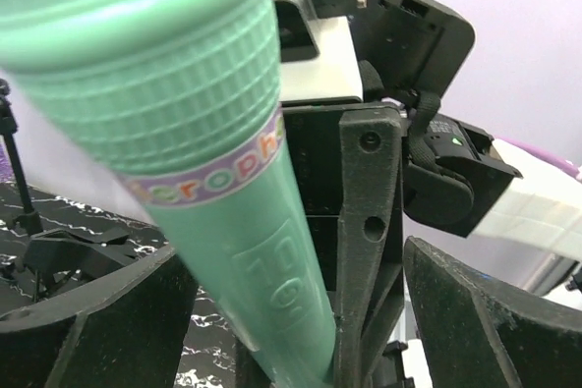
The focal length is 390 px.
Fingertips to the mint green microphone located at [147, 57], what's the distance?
0.110 meters
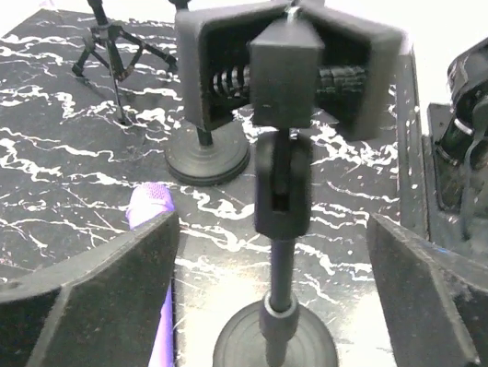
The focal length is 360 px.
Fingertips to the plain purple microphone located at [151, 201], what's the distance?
0.249 meters
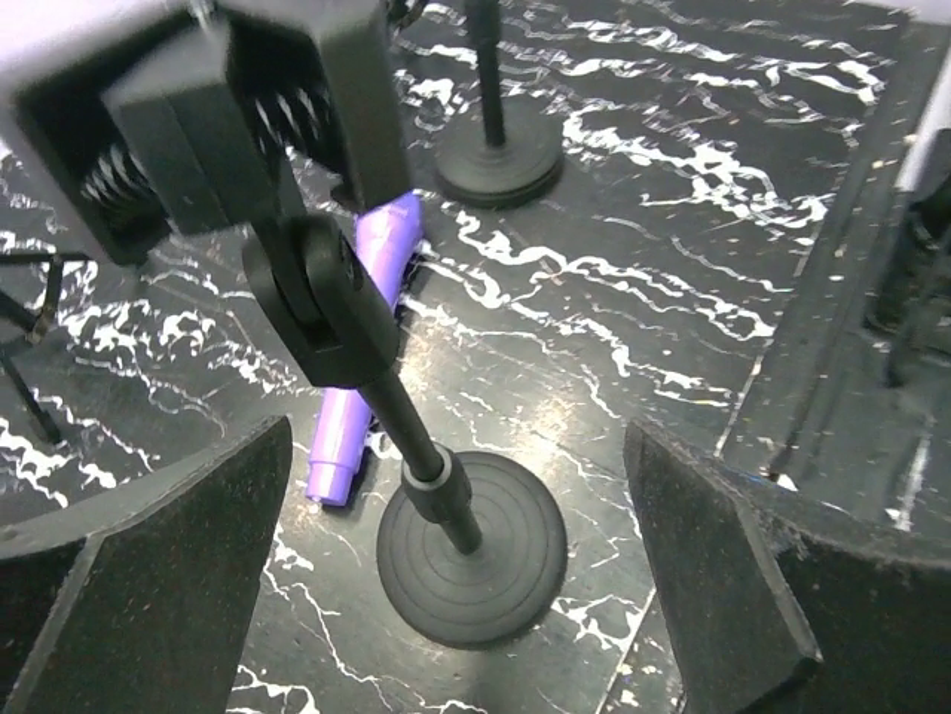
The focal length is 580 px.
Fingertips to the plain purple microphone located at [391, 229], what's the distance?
0.285 meters
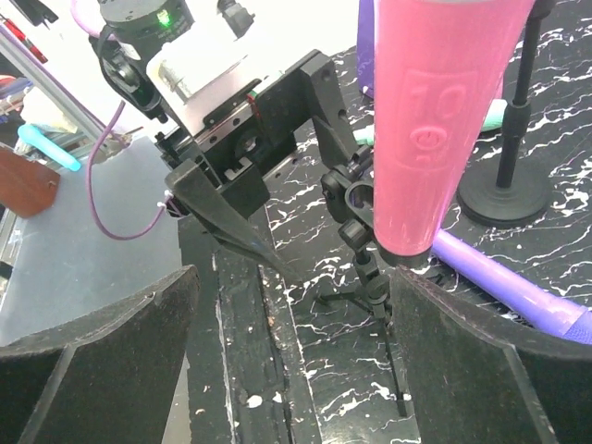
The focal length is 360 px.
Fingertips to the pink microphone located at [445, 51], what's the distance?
0.096 meters
